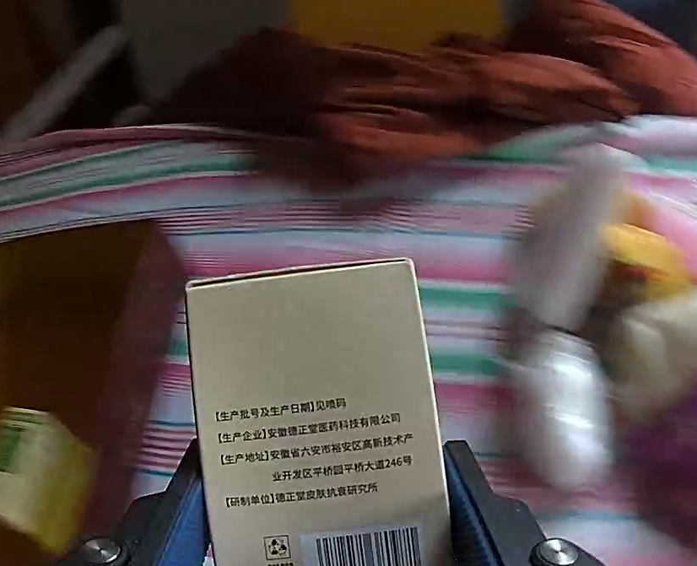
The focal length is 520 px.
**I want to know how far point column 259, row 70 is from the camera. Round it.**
Roughly 44cm from the viewpoint.

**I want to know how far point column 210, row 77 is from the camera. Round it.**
Roughly 66cm from the viewpoint.

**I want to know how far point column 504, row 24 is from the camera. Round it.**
Roughly 80cm from the viewpoint.

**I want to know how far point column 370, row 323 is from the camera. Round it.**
Roughly 11cm from the viewpoint.

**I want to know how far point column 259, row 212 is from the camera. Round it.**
Roughly 38cm from the viewpoint.

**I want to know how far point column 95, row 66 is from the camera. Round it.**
Roughly 88cm from the viewpoint.

